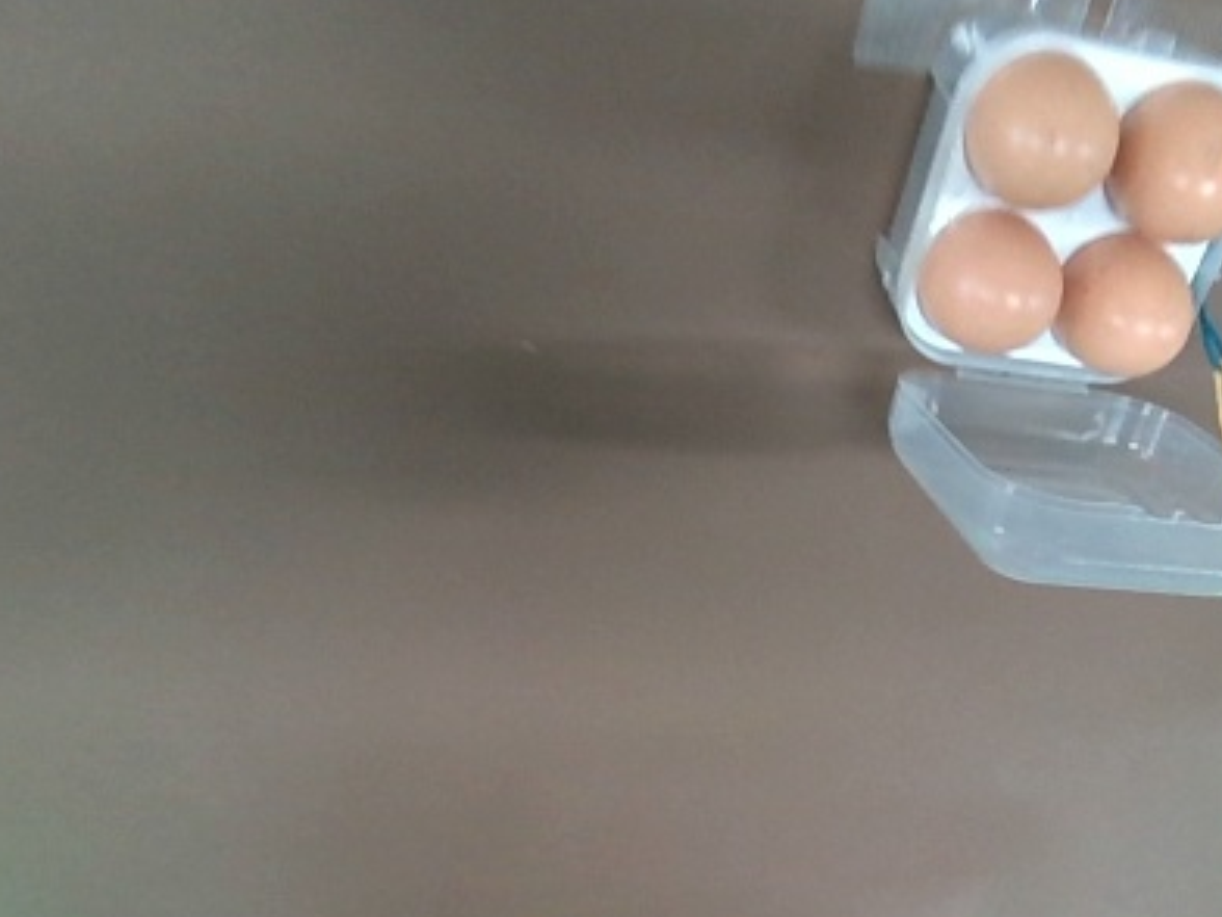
Q: Would the horizontal pixel coordinate of the centre be smaller than that of the open lid?
A: Yes.
Q: Panning which way, right or left, would be sensible if you want the box at (918,238) centred in the shot?
A: Right.
Q: In image coordinates where y increases downward, which object has the bigger y value: the open lid or the egg at (1039,129)?
A: The open lid.
Q: In a left-to-right mirrored copy of this picture, which half holds the part of the box at (918,238): right or left?
A: Left.
